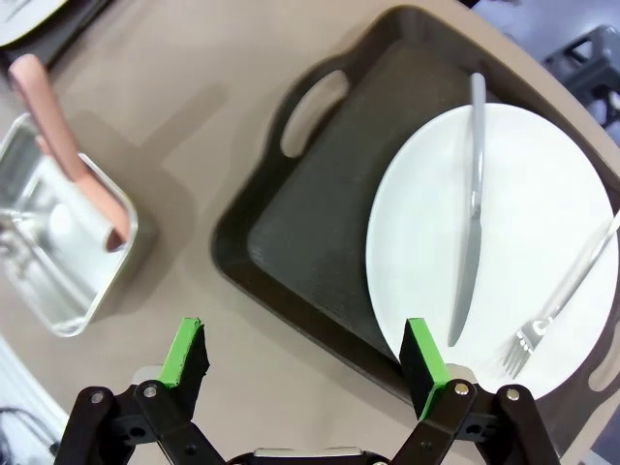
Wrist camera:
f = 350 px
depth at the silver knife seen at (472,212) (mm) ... 264
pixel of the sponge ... Sponge not found.
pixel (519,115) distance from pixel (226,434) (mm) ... 376
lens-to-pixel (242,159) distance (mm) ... 283
